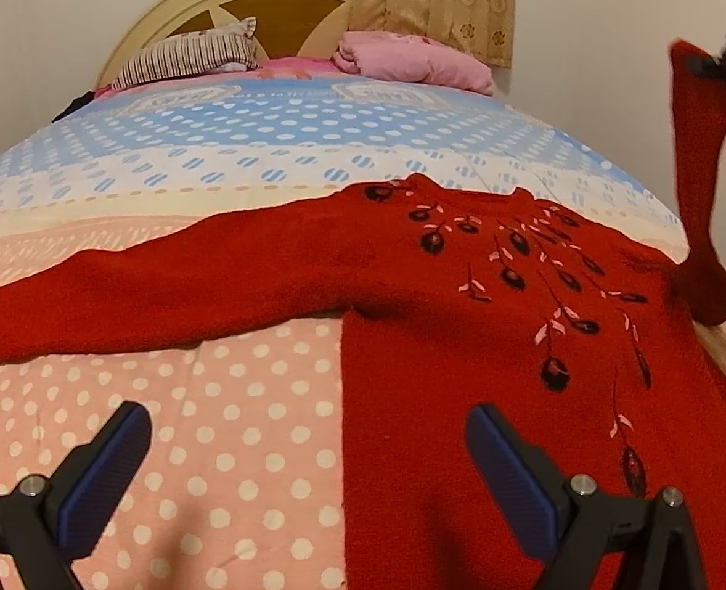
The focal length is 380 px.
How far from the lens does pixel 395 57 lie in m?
1.133

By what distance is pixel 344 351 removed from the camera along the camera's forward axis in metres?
0.214

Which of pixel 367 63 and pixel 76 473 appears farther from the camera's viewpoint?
pixel 367 63

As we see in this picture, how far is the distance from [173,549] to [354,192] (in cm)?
34.4

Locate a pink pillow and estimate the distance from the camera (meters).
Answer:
[415,61], 1.135 meters

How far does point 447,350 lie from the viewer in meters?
0.217

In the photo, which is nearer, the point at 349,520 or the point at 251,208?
the point at 349,520

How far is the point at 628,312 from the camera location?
233 millimetres

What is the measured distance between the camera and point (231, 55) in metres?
1.197

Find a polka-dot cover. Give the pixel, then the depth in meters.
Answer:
[205,462], 0.157 meters

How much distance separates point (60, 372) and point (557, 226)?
19.36 inches

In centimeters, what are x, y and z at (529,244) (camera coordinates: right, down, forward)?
(16.4, -4.8, 34.0)

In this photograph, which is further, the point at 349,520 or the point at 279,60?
the point at 279,60

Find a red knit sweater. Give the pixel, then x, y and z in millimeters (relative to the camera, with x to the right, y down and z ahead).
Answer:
(470,357), at (63, 36, 212)

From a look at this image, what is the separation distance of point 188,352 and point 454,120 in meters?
0.751

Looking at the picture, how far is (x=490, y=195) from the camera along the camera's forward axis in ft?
1.389

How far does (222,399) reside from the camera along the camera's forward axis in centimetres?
18.7

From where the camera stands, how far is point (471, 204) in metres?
0.394

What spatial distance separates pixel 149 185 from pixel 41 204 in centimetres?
16.2

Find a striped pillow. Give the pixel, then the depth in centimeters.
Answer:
[193, 55], 116.6 centimeters

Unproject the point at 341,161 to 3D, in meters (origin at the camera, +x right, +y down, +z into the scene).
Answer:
(-0.024, -0.168, 0.456)
